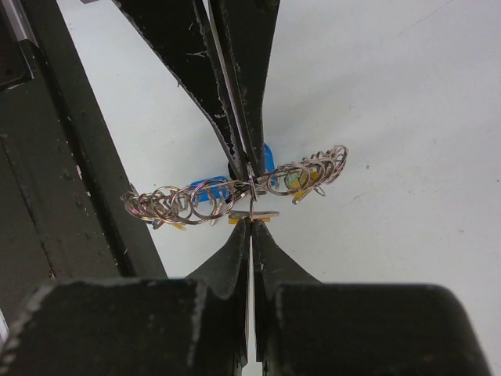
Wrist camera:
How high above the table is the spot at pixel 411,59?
0.0 cm
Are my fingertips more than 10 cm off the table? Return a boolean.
true
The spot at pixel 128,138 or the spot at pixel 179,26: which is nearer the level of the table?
the spot at pixel 128,138
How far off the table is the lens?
33.3 cm
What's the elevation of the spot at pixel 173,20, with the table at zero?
25.1 cm
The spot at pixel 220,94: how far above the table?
22.9 cm
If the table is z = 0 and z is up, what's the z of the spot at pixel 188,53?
24.3 cm
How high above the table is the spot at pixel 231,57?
24.0 cm
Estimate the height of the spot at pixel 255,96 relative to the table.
22.5 cm
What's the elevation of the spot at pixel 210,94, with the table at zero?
23.0 cm
